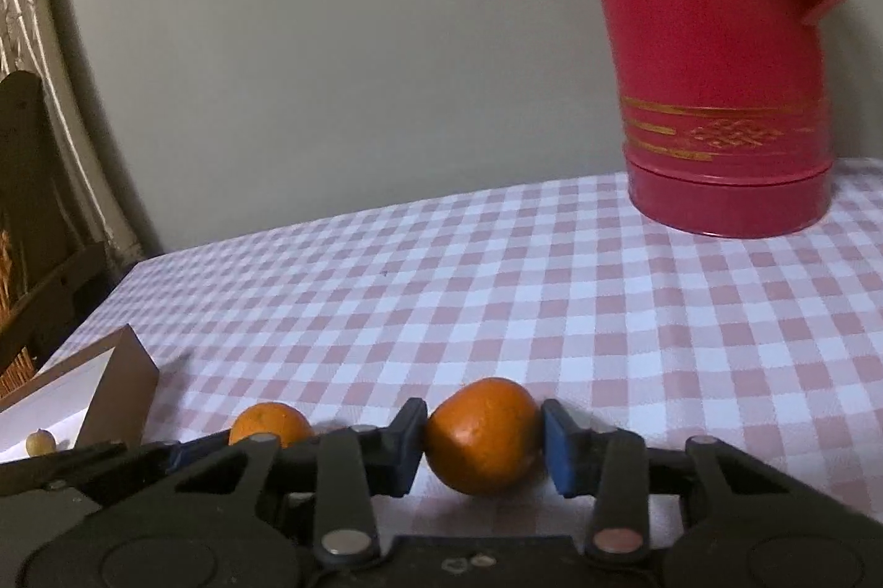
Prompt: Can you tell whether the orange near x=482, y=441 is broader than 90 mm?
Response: no

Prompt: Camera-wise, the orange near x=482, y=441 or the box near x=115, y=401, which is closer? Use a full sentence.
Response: The orange near x=482, y=441 and the box near x=115, y=401 differ in depth, and the closer of them is the orange.

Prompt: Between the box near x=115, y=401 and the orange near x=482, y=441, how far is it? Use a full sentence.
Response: A string stretched from the orange near x=482, y=441 to the box near x=115, y=401 would measure 240 mm.

